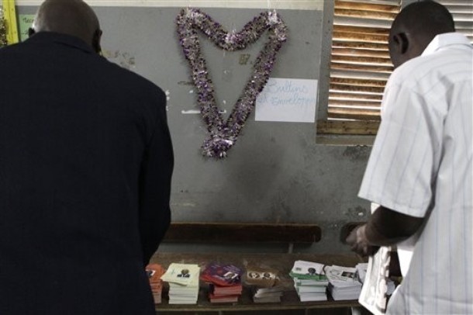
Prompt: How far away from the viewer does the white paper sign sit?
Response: 9.8 ft

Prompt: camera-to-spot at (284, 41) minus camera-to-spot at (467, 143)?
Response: 3.8 ft

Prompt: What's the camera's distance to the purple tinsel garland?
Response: 9.5 ft

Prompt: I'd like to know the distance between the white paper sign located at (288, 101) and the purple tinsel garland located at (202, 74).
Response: 1.4 ft

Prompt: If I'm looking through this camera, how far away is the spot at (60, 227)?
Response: 5.9 ft

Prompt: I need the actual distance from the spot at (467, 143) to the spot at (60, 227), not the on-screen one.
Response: 3.9 ft

